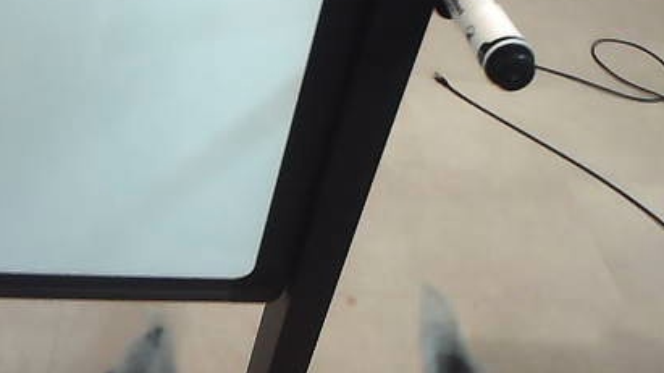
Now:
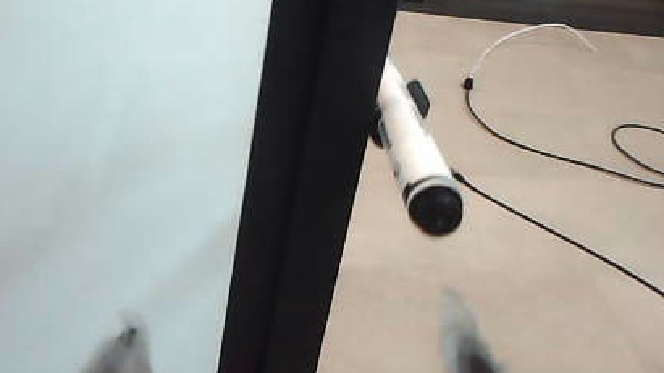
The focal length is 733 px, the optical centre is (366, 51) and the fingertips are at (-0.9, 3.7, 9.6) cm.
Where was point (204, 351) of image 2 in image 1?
[254, 203]
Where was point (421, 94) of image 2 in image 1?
out of view
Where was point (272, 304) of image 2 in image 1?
[324, 161]
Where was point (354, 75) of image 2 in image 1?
out of view
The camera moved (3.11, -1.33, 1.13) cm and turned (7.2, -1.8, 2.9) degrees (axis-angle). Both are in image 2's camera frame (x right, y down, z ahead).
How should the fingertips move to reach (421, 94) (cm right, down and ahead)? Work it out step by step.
Same point in image 1: out of view, so can't triangulate
Estimated depth ≈ 25.2 cm
Right of the camera = (x − centre x) × depth ÷ focal length = (421 − 366) × 25.2 ÷ 733 = 1.9 cm
Down from the camera = (y − centre y) × depth ÷ focal length = (94 − 51) × 25.2 ÷ 733 = 1.5 cm
Offset = (right, down, depth) − fingertips = (1.9, 1.5, 25.2) − (-0.9, 3.7, 9.6) = (2.8, -2.2, 15.6) cm
Would the fingertips close on that exact spot? no
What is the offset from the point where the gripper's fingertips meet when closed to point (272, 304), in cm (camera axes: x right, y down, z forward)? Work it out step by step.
Same point in image 1: (324, 161)
Lens distortion: small
Corrected for the turn = (324, 161) rotated by (-7.2, 1.8, -2.9) degrees = (354, 259)
Parallax in x = 354 − 272 = 82 px
Pixels from centre = 354 − 366 = -12 px
Depth = (focal length × move right − pixels from centre × move ahead) ÷ parallax = (733 × 3.11 − (-12) × 1.13) ÷ 82 = (2279.63 − (-13.56)) ÷ 82 = 2293.19 ÷ 82 = 28.0 cm
Right of the camera = (x − centre x) × depth ÷ focal length = (272 − 366) × 28.0 ÷ 733 = -3.6 cm
Down from the camera = (y − centre y) × depth ÷ focal length = (304 − 51) × 28.0 ÷ 733 = 9.7 cm
Offset = (right, down, depth) − fingertips = (-3.6, 9.7, 28.0) − (-0.9, 3.7, 9.6) = (-2.7, 6.0, 18.4) cm
Would the fingertips close on that exact spot? no
